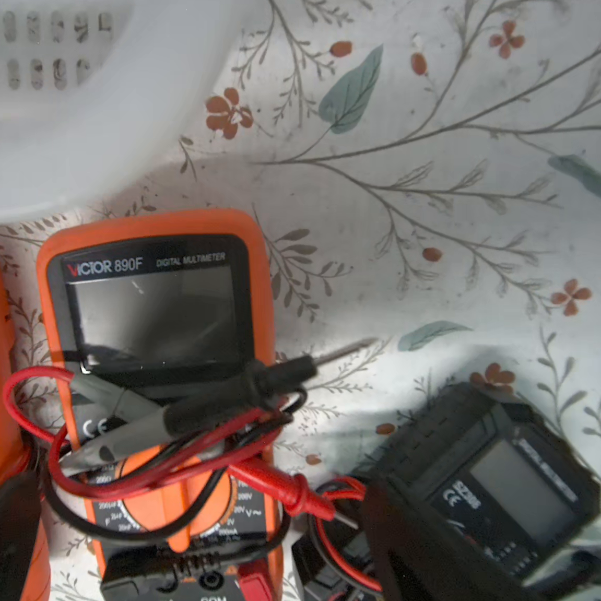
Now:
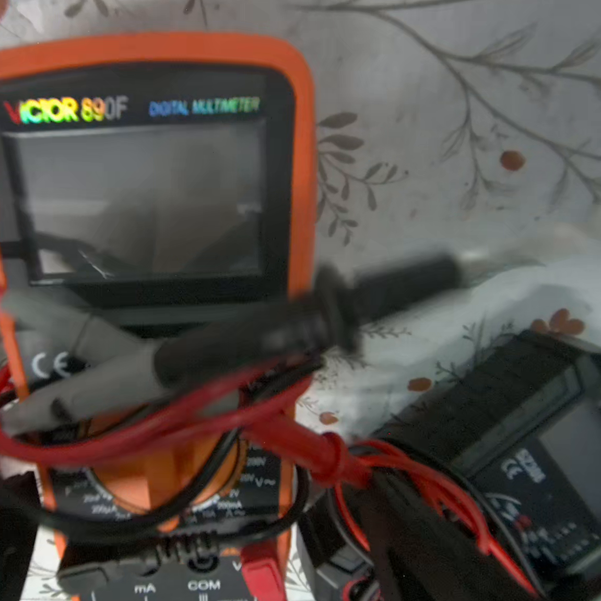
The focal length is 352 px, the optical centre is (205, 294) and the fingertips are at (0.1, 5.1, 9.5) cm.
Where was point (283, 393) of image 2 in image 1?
[257, 441]
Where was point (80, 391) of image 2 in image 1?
[115, 442]
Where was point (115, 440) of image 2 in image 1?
[138, 479]
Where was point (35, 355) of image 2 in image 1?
[85, 422]
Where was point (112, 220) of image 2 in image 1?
[133, 331]
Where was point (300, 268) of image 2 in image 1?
[263, 353]
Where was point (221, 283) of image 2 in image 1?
[211, 367]
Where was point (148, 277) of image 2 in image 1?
[162, 366]
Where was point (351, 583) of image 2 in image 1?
[332, 597]
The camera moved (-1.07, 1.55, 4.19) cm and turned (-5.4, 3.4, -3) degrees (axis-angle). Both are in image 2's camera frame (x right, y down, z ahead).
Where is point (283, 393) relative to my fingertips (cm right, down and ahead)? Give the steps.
Same point in image 1: (257, 441)
Lens distortion: small
With the camera's turn undone = (257, 441) rotated by (5.4, -3.4, 3) degrees = (228, 404)
Shift in x = 228 - 283 = -55 px
Pixels from centre = 228 - 205 = 23 px
Depth = (focal length * move right - pixels from centre * move ahead) / shift = (352 * (-1.07) - 23 * 4.19) / (-55) = (-376.64 - 96.37) / (-55) = -473.01 / (-55) = 8.6 cm
Right of the camera ≈ 1.9 cm
Down from the camera ≈ 2.2 cm
From the fingertips = (right, down, depth) - fingertips = (1.9, 2.2, 8.6) - (0.1, 5.1, 9.5) = (1.8, -2.9, -0.9) cm
Between the fingers? no
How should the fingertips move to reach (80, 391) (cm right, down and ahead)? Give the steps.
Same point in image 1: (115, 442)
Lens distortion: small, but non-square pixels can throw off triangulation
Depth by eye ≈ 8.2 cm
Right of the camera = (x - centre x) * depth / focal length = (80 - 205) * 8.2 / 352 = -2.9 cm
Down from the camera = (y - centre y) * depth / focal length = (391 - 294) * 8.2 / 352 = 2.3 cm
From the fingertips = (right, down, depth) - fingertips = (-2.9, 2.3, 8.2) - (0.1, 5.1, 9.5) = (-3.0, -2.8, -1.3) cm
Between the fingers? no
